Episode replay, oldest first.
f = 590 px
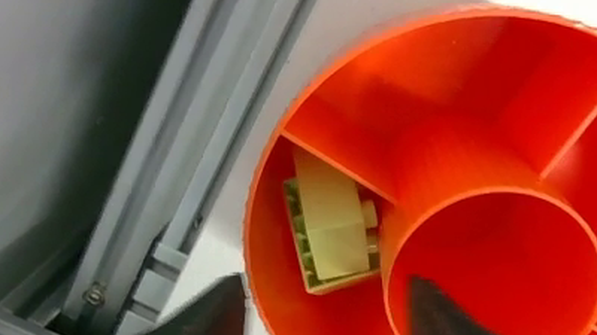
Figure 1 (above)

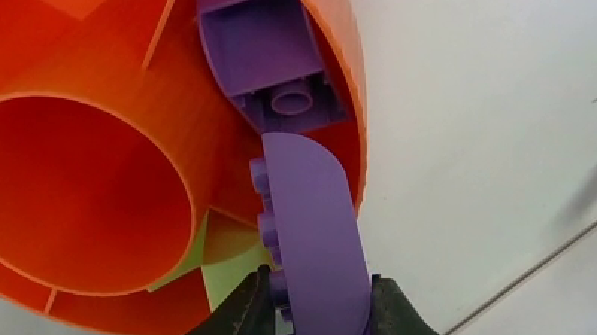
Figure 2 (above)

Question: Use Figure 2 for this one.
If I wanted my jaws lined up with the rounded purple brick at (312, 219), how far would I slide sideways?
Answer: 0.3 cm left

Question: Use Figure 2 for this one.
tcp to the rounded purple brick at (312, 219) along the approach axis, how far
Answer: 0.8 cm

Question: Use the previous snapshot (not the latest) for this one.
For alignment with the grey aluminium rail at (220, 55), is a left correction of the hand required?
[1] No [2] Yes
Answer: 2

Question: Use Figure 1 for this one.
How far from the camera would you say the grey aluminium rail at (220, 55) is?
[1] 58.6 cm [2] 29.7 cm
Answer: 2

